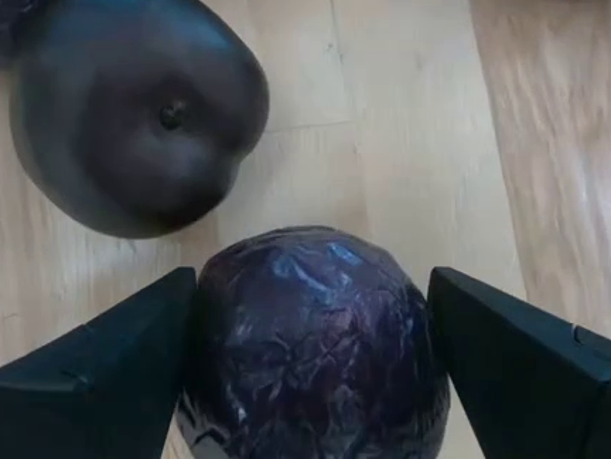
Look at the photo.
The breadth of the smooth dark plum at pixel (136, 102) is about 5 centimetres.
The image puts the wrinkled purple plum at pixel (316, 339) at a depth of 8 centimetres.
